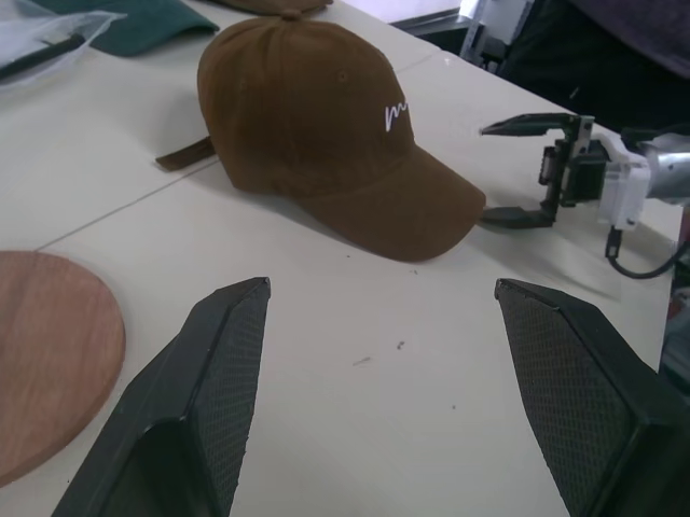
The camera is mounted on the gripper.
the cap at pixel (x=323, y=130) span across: 13.5cm
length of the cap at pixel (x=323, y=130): 25.4cm
